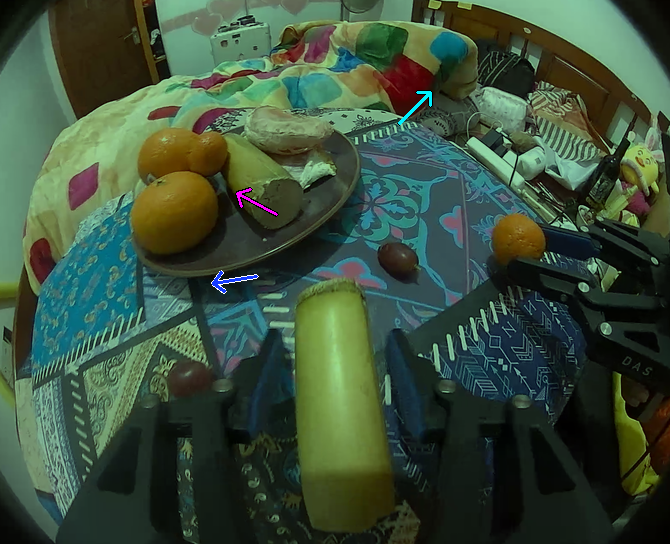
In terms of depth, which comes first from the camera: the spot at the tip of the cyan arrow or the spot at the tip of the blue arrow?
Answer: The closer one is the spot at the tip of the blue arrow.
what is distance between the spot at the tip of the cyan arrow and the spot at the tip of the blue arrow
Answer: About 58.4 cm, straight-line.
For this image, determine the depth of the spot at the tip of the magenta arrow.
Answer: It's 15.6 cm away.
